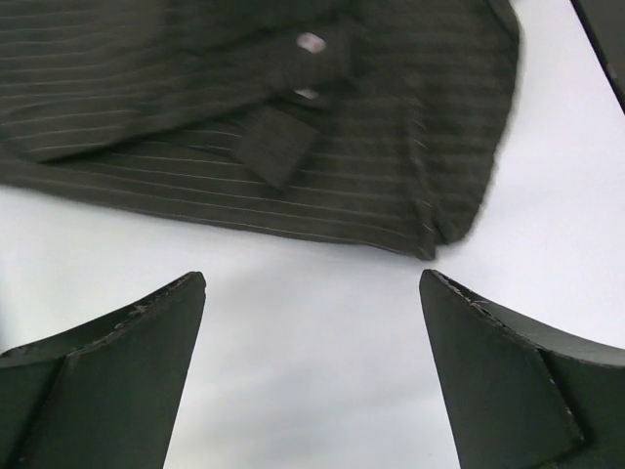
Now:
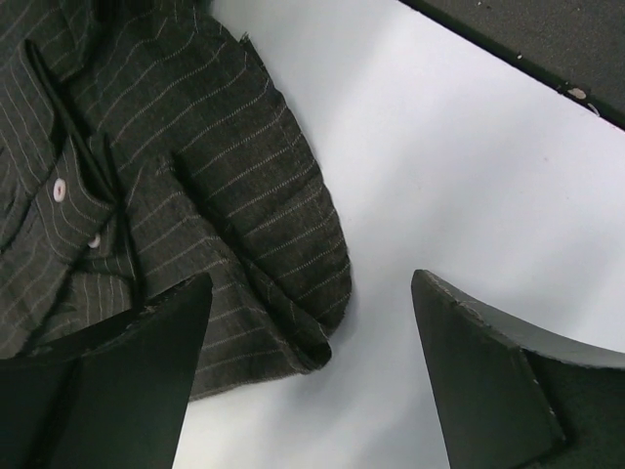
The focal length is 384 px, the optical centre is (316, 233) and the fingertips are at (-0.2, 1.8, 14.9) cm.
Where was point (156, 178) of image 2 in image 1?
[399, 80]
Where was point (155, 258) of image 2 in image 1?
[350, 131]
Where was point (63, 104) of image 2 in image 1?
out of view
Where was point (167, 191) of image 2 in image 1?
[401, 92]
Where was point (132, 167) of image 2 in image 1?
[383, 61]
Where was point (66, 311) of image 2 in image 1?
[232, 125]
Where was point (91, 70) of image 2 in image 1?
out of view
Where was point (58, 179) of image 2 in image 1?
[311, 34]
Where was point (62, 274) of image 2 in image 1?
[255, 97]
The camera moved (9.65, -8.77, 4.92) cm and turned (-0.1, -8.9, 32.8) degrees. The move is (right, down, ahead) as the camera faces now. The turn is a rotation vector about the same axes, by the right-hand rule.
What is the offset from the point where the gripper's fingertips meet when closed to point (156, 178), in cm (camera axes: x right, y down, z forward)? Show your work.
Same point in image 1: (399, 80)
Lens distortion: small
Without the rotation = (399, 80) rotated by (0.1, 8.9, -32.8) degrees = (359, 37)
Disparity in x = 359 - 156 = 203 px
Pixels from centre = 359 - 316 = 43 px
Depth = (focal length * move right - pixels from centre * move ahead) / disparity = (384 * 9.65 - 43 * 4.92) / 203 = (3705.6 - 211.56) / 203 = 3494.04 / 203 = 17.2 cm
Right of the camera = (x - centre x) * depth / focal length = (156 - 316) * 17.2 / 384 = -7.2 cm
Down from the camera = (y - centre y) * depth / focal length = (178 - 233) * 17.2 / 384 = -2.5 cm
Offset = (right, down, depth) - fingertips = (-7.2, -2.5, 17.2) - (-0.2, 1.8, 14.9) = (-7.0, -4.3, 2.3) cm
Between the fingers? no
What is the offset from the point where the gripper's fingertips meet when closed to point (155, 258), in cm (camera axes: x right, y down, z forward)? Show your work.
Same point in image 1: (350, 131)
Lens distortion: small
Without the rotation = (350, 131) rotated by (0.1, 8.9, -32.8) degrees = (346, 110)
Disparity in x = 346 - 155 = 191 px
Pixels from centre = 346 - 316 = 30 px
Depth = (focal length * move right - pixels from centre * move ahead) / disparity = (384 * 9.65 - 30 * 4.92) / 191 = (3705.6 - 147.6) / 191 = 3558 / 191 = 18.6 cm
Right of the camera = (x - centre x) * depth / focal length = (155 - 316) * 18.6 / 384 = -7.8 cm
Down from the camera = (y - centre y) * depth / focal length = (258 - 233) * 18.6 / 384 = 1.2 cm
Offset = (right, down, depth) - fingertips = (-7.8, 1.2, 18.6) - (-0.2, 1.8, 14.9) = (-7.6, -0.6, 3.7) cm
Between the fingers? no
